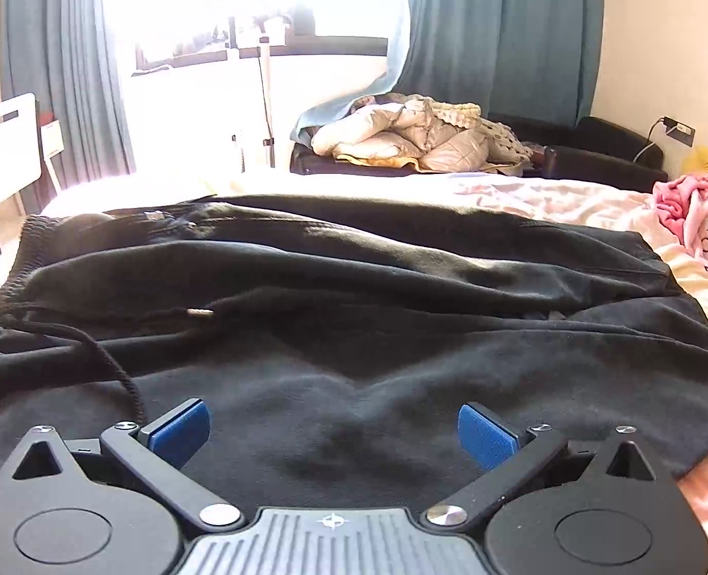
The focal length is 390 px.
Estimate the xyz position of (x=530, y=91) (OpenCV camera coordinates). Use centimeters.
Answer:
(91.9, -102.1, 165.9)

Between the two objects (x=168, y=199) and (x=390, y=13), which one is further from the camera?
(x=390, y=13)

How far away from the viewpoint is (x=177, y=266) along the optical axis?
326 mm

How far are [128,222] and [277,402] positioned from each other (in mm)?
273

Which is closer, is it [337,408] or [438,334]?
[337,408]

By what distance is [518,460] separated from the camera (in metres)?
0.08

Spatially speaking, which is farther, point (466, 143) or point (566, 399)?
point (466, 143)

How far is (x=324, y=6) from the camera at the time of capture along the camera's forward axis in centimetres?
150.2

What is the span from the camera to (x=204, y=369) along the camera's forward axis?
0.27 metres

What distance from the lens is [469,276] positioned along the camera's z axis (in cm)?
40.5

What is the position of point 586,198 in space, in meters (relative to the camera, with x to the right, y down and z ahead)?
(0.513, -0.202, 0.723)

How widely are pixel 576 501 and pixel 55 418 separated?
0.29 meters

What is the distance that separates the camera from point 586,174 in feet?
3.83

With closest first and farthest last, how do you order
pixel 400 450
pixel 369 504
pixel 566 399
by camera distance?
pixel 369 504 < pixel 400 450 < pixel 566 399

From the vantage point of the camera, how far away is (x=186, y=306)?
31.2cm

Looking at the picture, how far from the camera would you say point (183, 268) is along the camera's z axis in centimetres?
32.7

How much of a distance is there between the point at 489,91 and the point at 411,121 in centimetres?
67.1

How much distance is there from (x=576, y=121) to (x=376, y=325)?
214.5 centimetres

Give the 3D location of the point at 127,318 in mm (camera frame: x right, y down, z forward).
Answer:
(-195, 25, 292)

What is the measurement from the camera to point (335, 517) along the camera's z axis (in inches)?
2.27

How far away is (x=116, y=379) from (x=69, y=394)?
0.139 feet

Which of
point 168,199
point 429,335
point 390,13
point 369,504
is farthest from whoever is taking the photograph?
point 390,13

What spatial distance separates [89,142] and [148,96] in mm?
358
